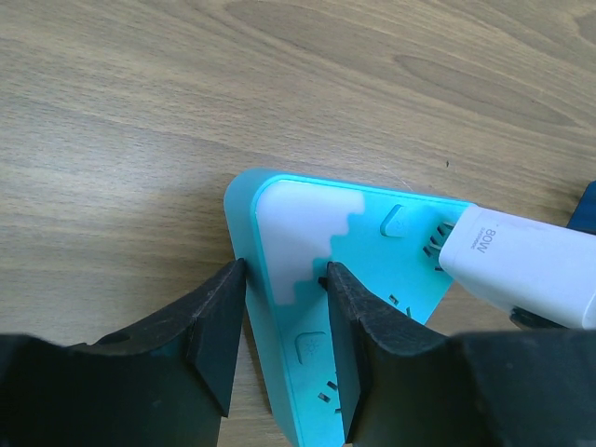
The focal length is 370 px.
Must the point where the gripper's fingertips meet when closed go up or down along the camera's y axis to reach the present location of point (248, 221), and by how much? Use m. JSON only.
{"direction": "up", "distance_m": 0.019}

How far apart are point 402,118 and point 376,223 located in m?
0.083

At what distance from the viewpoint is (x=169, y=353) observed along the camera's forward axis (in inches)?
2.50

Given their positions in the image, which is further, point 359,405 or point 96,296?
point 96,296

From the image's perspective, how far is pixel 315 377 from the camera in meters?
0.156

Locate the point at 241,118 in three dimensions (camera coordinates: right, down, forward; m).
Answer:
(-0.029, -0.053, 0.177)

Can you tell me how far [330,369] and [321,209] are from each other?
0.071 m

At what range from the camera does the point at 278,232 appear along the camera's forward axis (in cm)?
13.6

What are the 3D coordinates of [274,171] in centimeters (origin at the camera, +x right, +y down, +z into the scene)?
(-1.0, -2.1, 13.8)

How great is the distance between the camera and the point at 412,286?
0.572 ft

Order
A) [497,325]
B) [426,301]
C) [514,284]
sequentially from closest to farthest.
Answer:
[514,284] → [426,301] → [497,325]

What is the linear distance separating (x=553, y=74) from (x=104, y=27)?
276 millimetres

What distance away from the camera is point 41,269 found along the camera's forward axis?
0.152 m

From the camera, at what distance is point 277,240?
13.7 centimetres

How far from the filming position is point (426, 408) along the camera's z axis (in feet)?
0.138

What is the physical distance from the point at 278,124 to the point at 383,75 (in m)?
0.069

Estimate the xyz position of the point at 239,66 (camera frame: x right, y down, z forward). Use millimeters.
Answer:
(-29, -78, 175)

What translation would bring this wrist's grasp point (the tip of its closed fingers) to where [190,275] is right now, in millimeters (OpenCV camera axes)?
(-46, 6, 23)

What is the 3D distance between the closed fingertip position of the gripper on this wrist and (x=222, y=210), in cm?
4.8

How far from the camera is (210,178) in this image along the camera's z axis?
0.173 metres

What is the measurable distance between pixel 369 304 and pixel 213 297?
43 mm

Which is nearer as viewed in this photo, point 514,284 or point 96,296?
point 514,284

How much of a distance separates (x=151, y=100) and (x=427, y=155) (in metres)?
0.153

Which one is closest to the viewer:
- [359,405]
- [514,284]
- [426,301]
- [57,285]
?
[359,405]

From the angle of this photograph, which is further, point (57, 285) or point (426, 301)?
point (426, 301)

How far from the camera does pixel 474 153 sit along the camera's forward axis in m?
0.228

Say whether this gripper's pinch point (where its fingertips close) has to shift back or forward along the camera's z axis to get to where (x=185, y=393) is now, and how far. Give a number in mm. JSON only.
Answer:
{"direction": "back", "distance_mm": 78}
